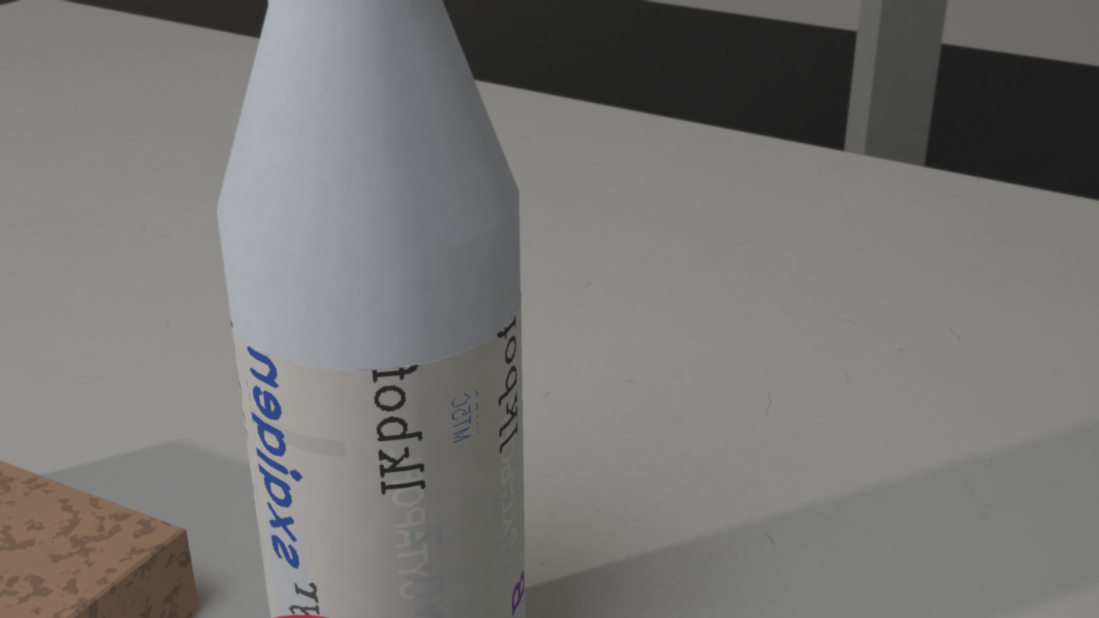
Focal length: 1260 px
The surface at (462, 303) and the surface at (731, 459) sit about 19.7 cm from each other.
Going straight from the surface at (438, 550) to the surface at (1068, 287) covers 36.4 cm.
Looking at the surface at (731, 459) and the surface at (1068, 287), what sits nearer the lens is the surface at (731, 459).
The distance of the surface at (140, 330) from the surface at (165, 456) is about 9.5 cm.
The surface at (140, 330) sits 49.6 cm from the camera.
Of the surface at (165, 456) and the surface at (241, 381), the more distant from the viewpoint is the surface at (165, 456).
